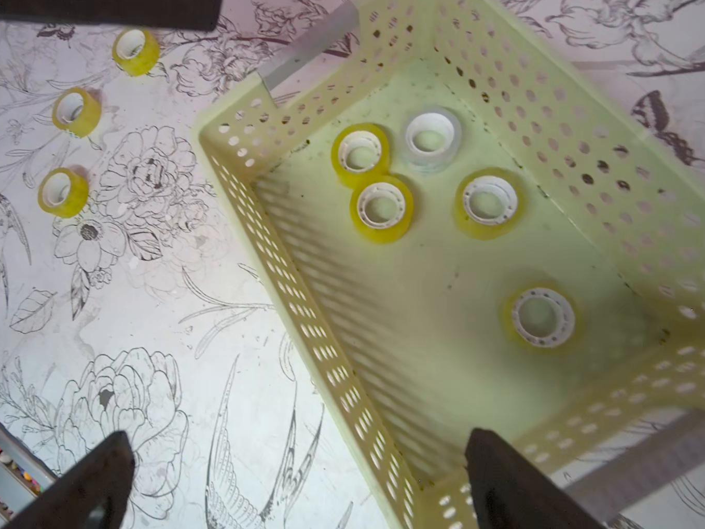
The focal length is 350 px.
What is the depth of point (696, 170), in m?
0.244
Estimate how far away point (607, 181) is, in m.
0.215
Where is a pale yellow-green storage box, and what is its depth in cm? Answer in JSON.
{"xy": [685, 297], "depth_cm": 21.0}
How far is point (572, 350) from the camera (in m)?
0.235
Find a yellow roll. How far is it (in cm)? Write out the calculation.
Location: (77, 113)
Edges: (55, 102), (98, 121)
Span in pixels = √((98 - 55)² + (121 - 102)²) = 47 px
Physical span ≈ 5.5 cm
Depth = focal length × physical span / span in pixels = 350 × 5.5 / 47 = 41.0 cm
